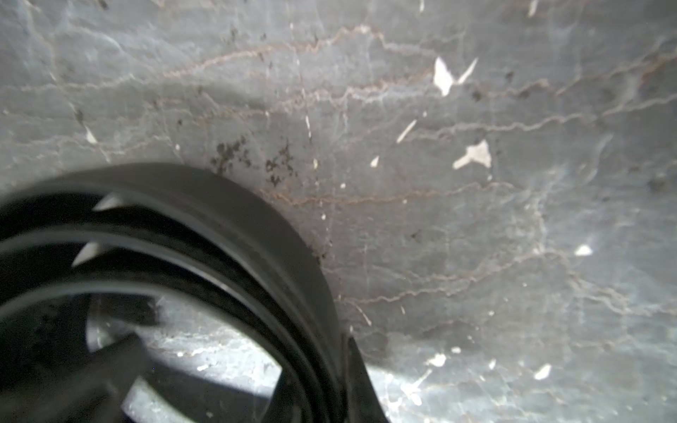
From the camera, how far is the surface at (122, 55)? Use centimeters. Around 8.1 centimeters.
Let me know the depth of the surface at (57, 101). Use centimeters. Around 8.8 centimeters.
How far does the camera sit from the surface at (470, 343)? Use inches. Around 3.5 inches.
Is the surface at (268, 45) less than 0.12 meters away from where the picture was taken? Yes.
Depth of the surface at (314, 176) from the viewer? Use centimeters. Around 8.2 centimeters.
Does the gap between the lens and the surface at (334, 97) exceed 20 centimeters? No.
